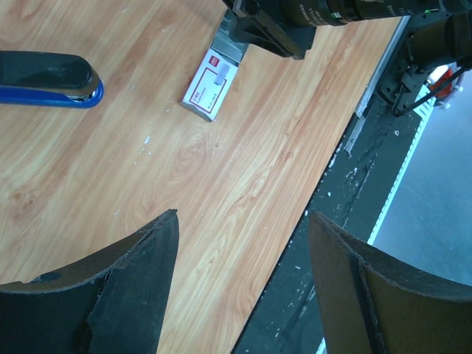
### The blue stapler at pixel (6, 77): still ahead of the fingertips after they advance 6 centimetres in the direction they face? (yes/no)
Yes

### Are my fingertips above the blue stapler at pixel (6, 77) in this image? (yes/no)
No

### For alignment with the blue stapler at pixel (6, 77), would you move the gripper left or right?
Left

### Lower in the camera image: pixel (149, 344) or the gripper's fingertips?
Pixel (149, 344)

